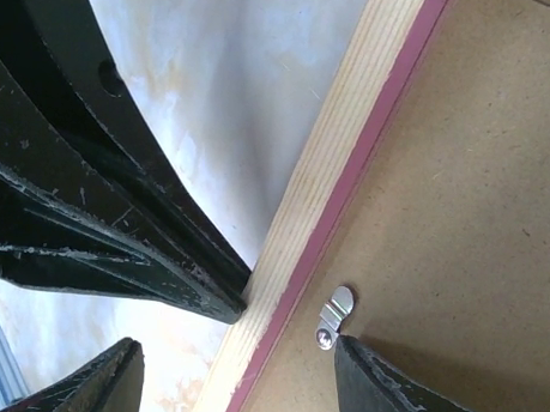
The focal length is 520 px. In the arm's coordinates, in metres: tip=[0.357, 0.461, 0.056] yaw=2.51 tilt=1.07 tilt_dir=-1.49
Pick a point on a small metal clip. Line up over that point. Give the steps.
Small metal clip: pixel (339, 307)
Going straight down, the gripper lands at: (304, 332)
Gap right in the image ~ 0.016 m
Gap up in the image ~ 0.010 m
Image right, in the arm's axes = (cos(yaw), sin(yaw)) = (cos(2.51), sin(2.51)) = (-0.807, 0.590)
Image up, in the arm's axes = (-sin(yaw), cos(yaw)) = (-0.590, -0.807)
Move = gap right * image right + gap up * image up = 0.016 * (-0.807, 0.590) + 0.010 * (-0.590, -0.807) = (-0.019, 0.001) m
Goal = tip + move = (0.357, 0.461) + (-0.019, 0.001) = (0.338, 0.462) m
Distance to move = sqrt((-0.019)**2 + 0.001**2) = 0.019 m
Lined up before the move (within 0.02 m)? 0.019 < 0.02, so yes
